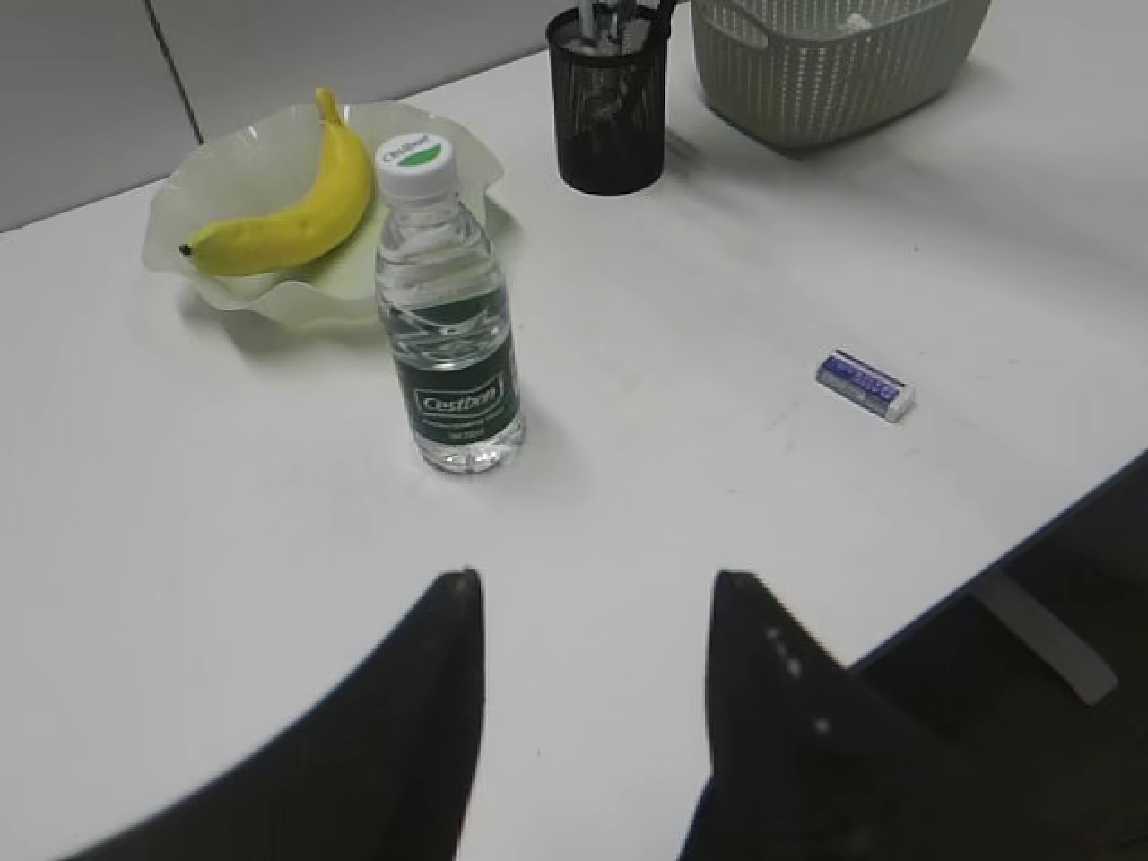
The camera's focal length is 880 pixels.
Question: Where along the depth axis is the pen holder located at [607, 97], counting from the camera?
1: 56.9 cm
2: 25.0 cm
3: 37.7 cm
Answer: 1: 56.9 cm

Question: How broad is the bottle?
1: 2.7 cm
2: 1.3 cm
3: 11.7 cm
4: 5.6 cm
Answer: 4: 5.6 cm

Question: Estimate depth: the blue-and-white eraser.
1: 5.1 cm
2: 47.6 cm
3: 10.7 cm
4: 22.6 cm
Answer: 2: 47.6 cm

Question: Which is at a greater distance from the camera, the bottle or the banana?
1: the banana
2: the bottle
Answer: 1: the banana

